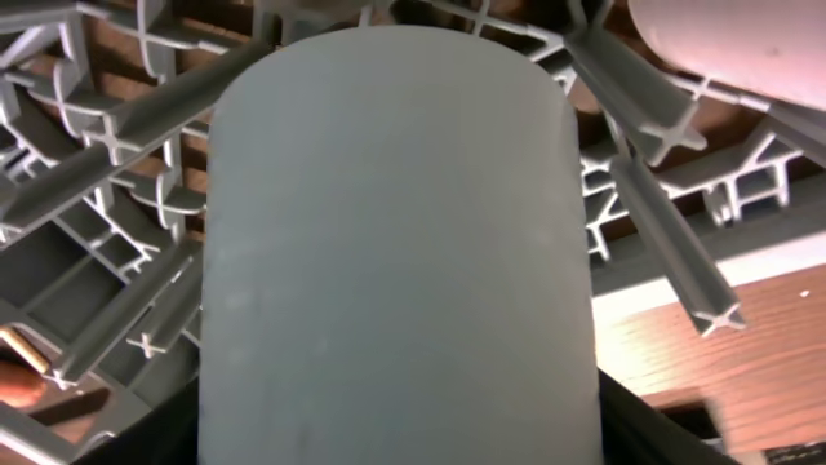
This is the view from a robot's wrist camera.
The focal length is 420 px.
- the pinkish-white cup at (742, 40) L/R of the jaws: right
- the light blue cup at (394, 246) depth value (centimeters): 5.8
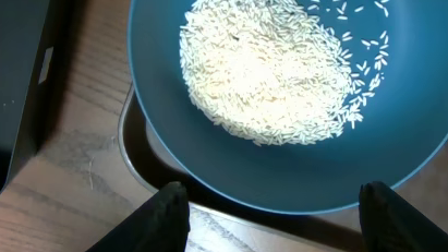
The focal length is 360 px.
- the blue bowl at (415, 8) L/R of the jaws: right
- the blue bowl depth value (centimeters): 23.3
